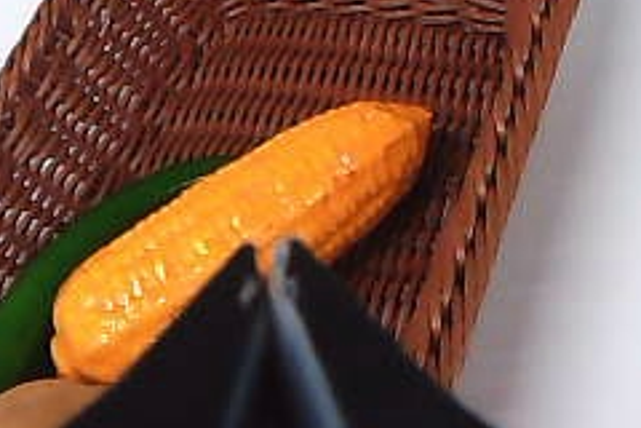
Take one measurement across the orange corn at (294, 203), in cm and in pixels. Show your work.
Physical span ≈ 13.5 cm
Opposite edges: (51, 347), (429, 124)
Span in the image = √((429 − 51)² + (347 − 124)²) = 439 px
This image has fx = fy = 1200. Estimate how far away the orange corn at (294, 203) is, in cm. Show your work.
Depth = focal length × physical span / span in the image = 1200 × 13.5 / 439 = 36.9 cm
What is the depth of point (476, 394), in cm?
36.6
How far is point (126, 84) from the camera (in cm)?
46.1
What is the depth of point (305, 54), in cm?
46.3
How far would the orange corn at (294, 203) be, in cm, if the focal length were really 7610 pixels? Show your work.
Depth = focal length × physical span / span in the image = 7610 × 13.5 / 439 = 234.0 cm
